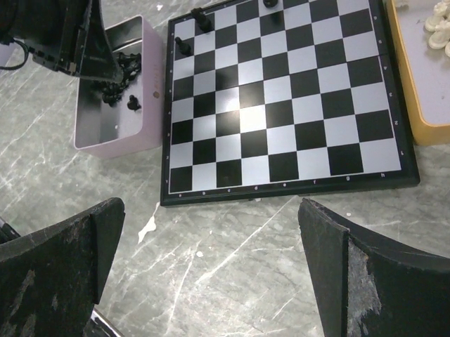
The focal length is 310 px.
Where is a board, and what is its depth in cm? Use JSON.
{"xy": [285, 119], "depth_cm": 34.6}
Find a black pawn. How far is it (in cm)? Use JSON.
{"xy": [184, 47], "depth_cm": 42.4}
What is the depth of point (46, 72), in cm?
57.3
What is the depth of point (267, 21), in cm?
39.1
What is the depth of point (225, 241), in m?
0.353
